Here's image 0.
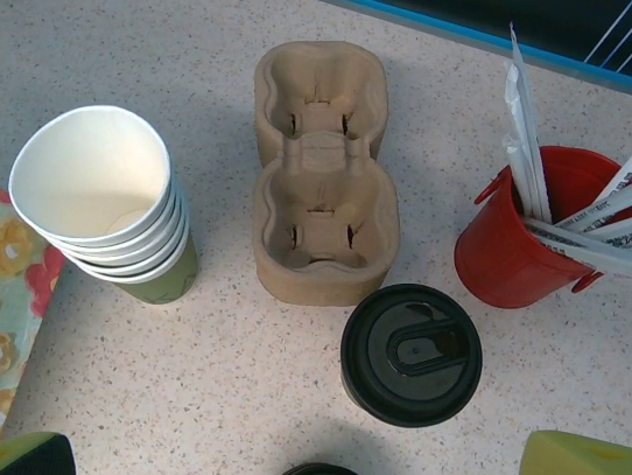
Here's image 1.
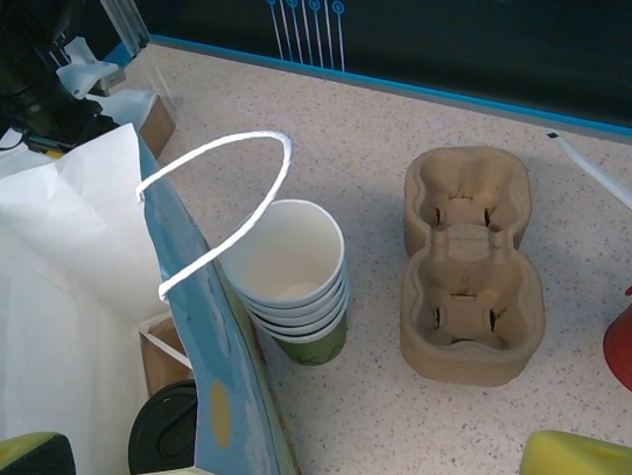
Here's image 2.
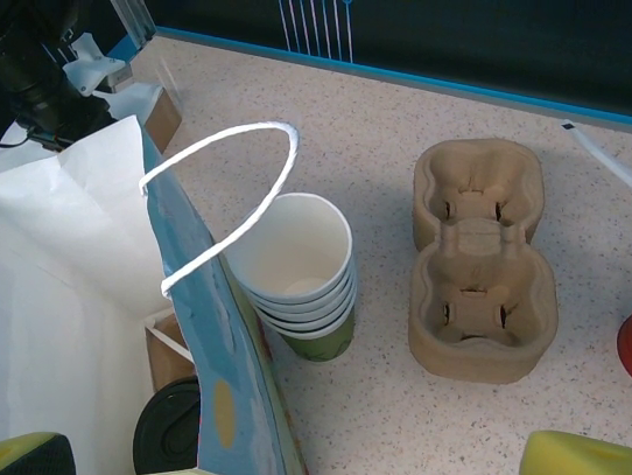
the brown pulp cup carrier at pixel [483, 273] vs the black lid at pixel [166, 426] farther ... the brown pulp cup carrier
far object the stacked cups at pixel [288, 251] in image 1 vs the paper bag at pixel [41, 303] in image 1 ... the stacked cups
